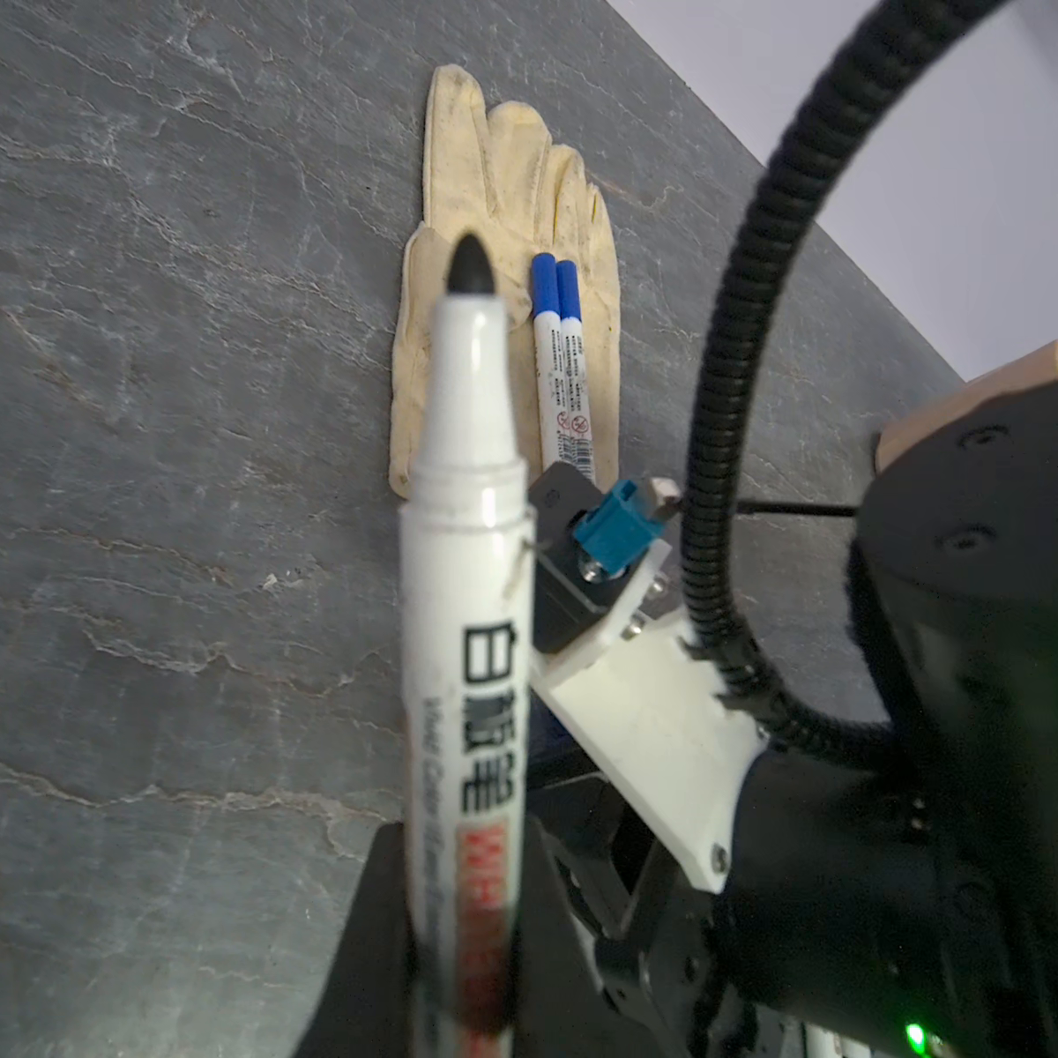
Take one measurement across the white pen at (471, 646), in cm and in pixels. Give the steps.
True size ~ 1.2 cm
Endpoints: (403, 646), (529, 646)
Size in the image = 529 - 403 = 126 px
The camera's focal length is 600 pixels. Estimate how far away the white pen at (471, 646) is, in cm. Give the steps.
Depth = focal length * true size / size in the image = 600 * 1.2 / 126 = 5.7 cm
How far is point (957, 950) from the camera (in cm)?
10.9
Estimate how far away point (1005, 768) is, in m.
0.081
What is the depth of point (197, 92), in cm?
25.6
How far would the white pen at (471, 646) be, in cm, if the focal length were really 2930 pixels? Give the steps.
Depth = focal length * true size / size in the image = 2930 * 1.2 / 126 = 27.9 cm
